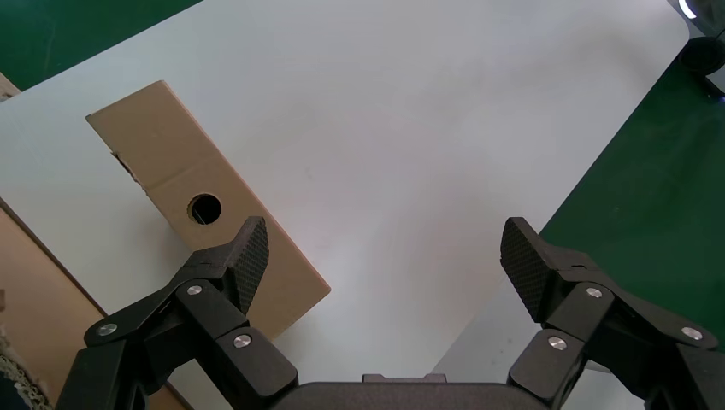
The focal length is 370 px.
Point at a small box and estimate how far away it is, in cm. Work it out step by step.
Pixel: (197, 213)
Endpoints: (123, 98), (298, 317)
Span in pixels = sqrt((298 - 123)^2 + (317 - 98)^2) = 280 px
Actual span ≈ 17.7 cm
Depth = focal length * actual span / span in pixels = 370 * 17.7 / 280 = 23.4 cm
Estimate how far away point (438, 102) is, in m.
0.60
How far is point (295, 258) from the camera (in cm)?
24.3
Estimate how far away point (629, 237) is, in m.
1.27
